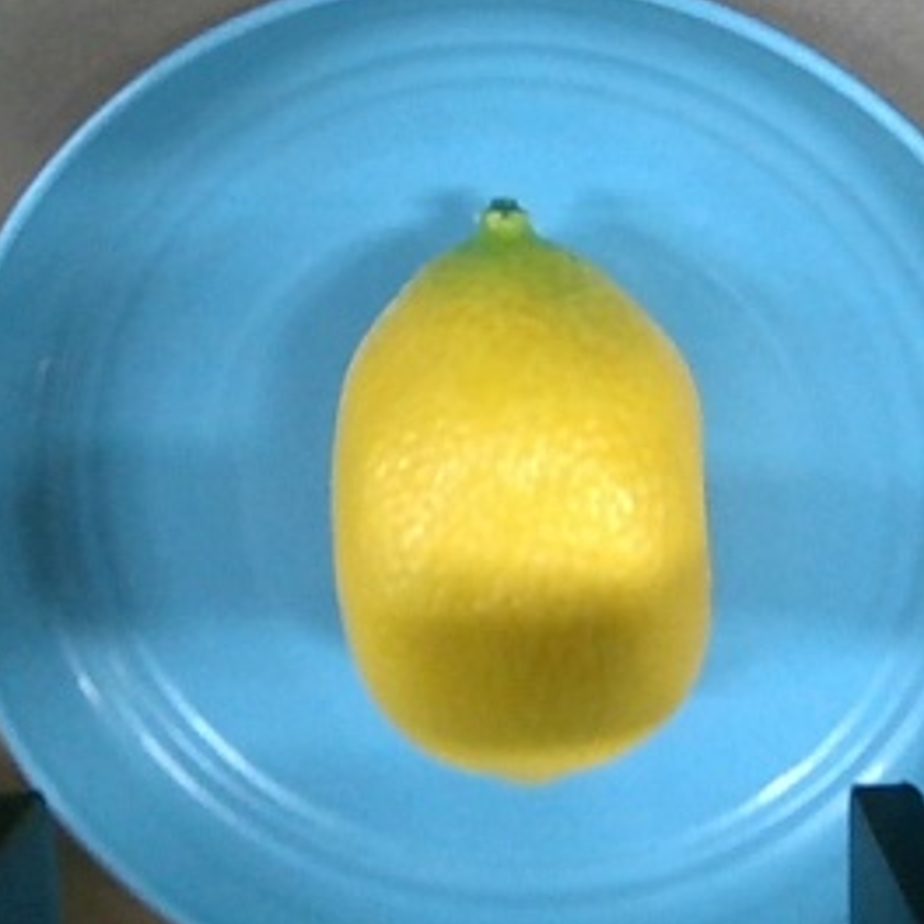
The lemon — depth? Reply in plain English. About 19.2cm.
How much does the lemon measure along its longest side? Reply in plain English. Approximately 8.9cm.
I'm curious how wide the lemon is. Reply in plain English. Maybe 5.5cm.
